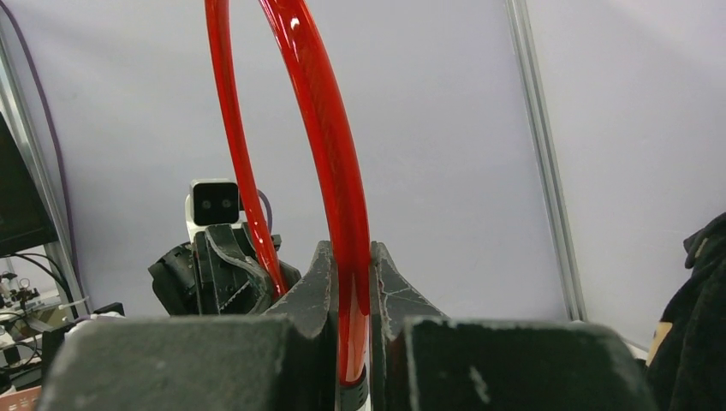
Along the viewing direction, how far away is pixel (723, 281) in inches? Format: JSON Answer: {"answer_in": 16}
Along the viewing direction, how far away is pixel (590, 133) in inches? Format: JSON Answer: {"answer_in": 29}
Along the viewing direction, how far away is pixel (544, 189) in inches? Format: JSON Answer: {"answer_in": 34}
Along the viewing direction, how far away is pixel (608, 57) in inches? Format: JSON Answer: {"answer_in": 26}
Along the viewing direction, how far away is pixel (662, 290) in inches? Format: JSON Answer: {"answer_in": 26}
